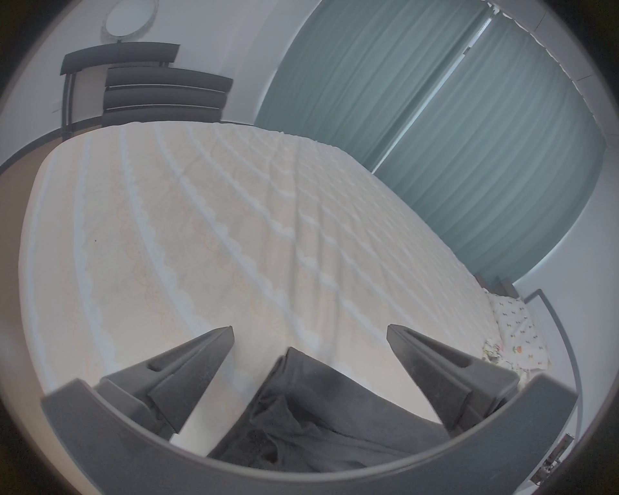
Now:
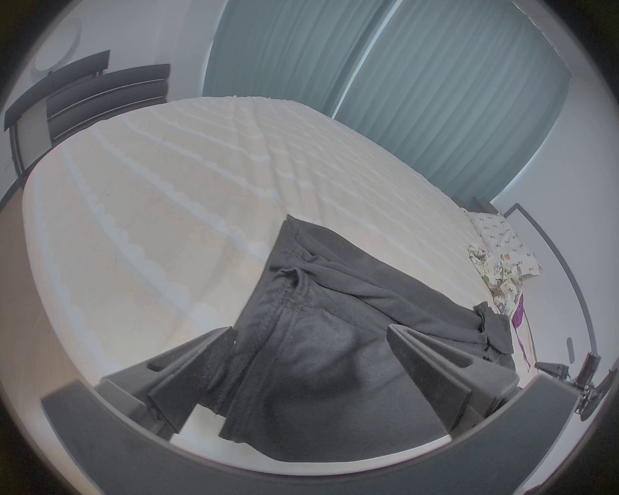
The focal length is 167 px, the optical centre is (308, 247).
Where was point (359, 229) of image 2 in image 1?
[376, 349]
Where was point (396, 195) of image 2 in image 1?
[425, 285]
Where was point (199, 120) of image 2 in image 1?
[234, 154]
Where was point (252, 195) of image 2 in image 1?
[258, 294]
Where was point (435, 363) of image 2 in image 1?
on the gripper
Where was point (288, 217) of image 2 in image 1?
[293, 342]
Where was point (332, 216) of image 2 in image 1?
[348, 331]
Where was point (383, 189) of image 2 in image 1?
[413, 278]
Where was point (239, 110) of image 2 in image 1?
[281, 151]
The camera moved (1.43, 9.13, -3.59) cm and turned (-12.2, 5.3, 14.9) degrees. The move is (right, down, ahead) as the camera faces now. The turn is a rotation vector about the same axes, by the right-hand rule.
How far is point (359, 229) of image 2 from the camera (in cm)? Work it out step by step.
Match in image 1: (376, 349)
Lens distortion: too large to triangulate
Depth: about 25.0 cm
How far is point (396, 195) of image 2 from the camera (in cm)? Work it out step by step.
Match in image 1: (425, 285)
Lens distortion: too large to triangulate
Depth: about 43.9 cm
